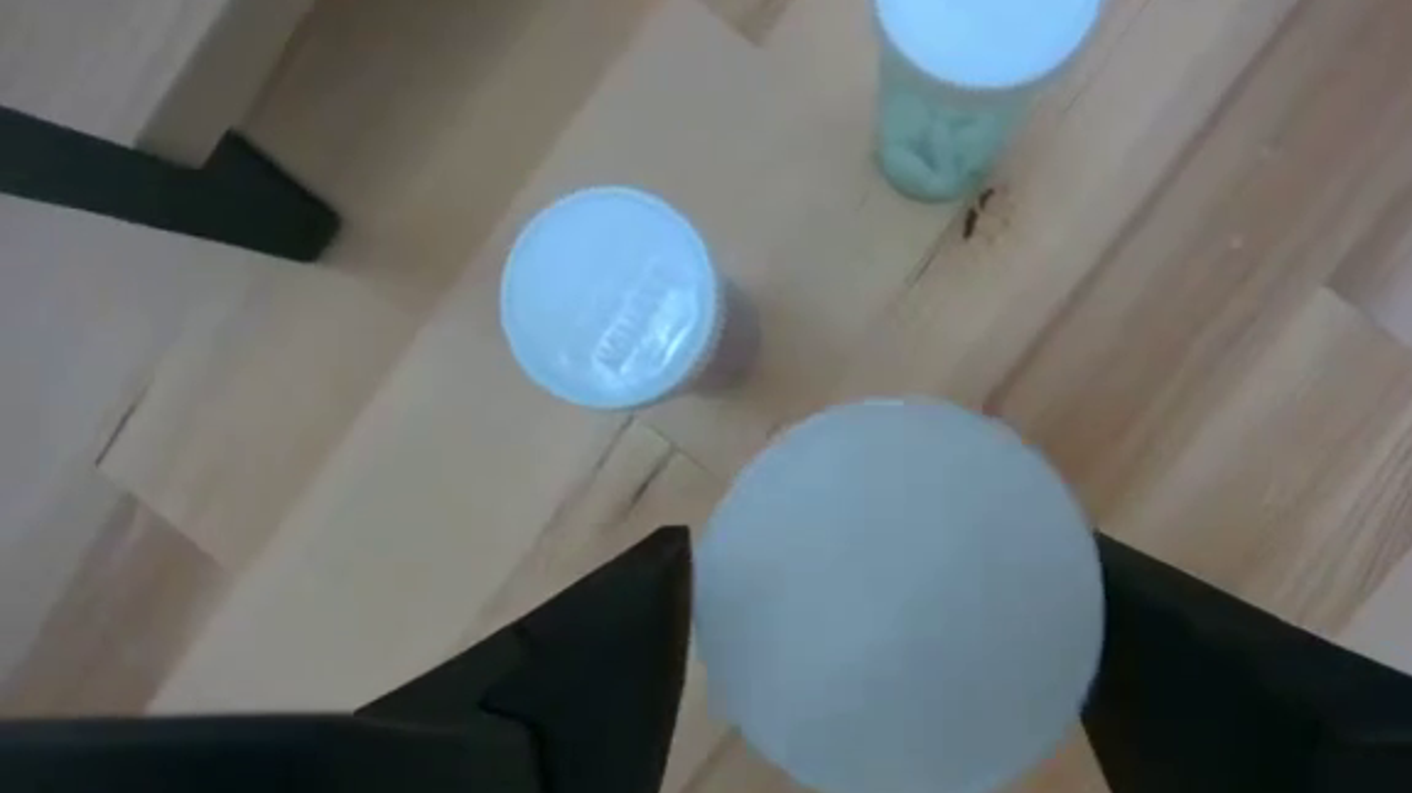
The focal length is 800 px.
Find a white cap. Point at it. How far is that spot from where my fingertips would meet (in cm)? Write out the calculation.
Where the fingertips would meet: at (867, 563), depth ≈ 11.0 cm
White cap: at (615, 315), depth ≈ 9.0 cm
Forward = object depth − fingertip depth = 9.0 − 11.0 = -2.0 cm
Right of the fingertips ≈ -3.0 cm
Down from the fingertips ≈ -3.1 cm
Total distance = √(forward² + right² + down²) = √((-2.0)² + (-3.0)² + (-3.1)²) = 4.8 cm
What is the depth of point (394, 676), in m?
0.158
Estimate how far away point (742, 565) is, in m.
0.083
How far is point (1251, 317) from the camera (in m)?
0.144
